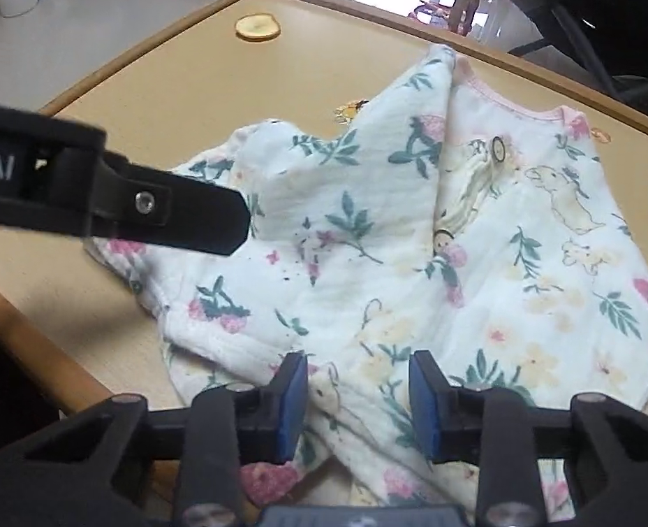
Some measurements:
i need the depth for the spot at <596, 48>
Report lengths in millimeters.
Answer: 680 mm
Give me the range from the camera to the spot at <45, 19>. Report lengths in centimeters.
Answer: 139.3 cm
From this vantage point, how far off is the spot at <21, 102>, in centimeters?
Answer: 112.0 cm
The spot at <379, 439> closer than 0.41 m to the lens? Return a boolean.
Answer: True
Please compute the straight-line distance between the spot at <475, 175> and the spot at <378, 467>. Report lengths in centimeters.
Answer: 16.7 cm
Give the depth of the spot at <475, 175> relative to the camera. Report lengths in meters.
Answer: 0.273 m
